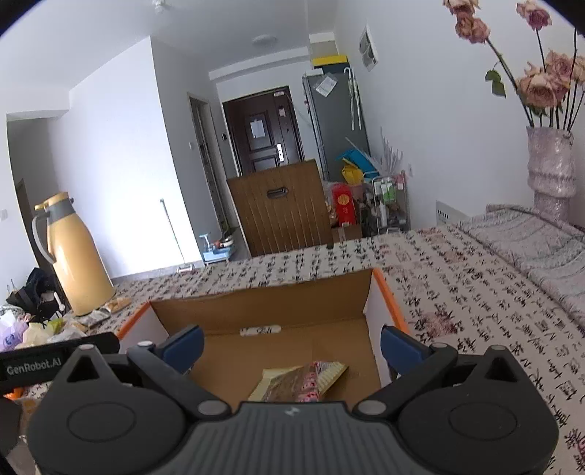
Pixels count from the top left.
- straight-line distance the spot at pixel (371,187) to the spot at pixel (437,267) (cm): 162.4
- distance from the spot at pixel (234,219) to the spot at pixel (271,161) (cm): 127.7
- the spot at pixel (513,223) distance from lens (cm): 45.6
- the spot at pixel (265,378)-the spot at pixel (258,213) closer to camera: spot at pixel (265,378)
- camera depth of the spot at pixel (271,161) (cm): 446.2
- the spot at pixel (234,219) depth value (cm): 405.0
- the spot at pixel (437,267) depth value (cm): 41.5
- camera-to-spot at pixel (371,187) distance (cm): 189.9
